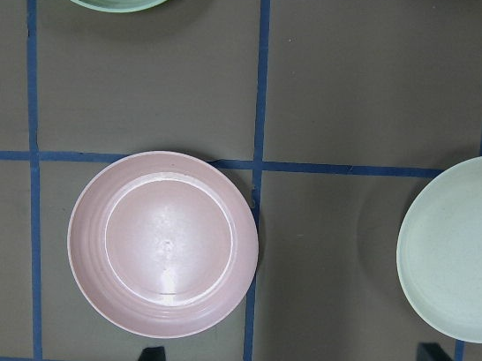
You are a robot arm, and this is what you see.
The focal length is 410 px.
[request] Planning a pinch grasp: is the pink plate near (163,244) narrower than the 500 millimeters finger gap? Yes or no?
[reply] yes
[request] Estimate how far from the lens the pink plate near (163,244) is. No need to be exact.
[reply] 0.46 meters, roughly.
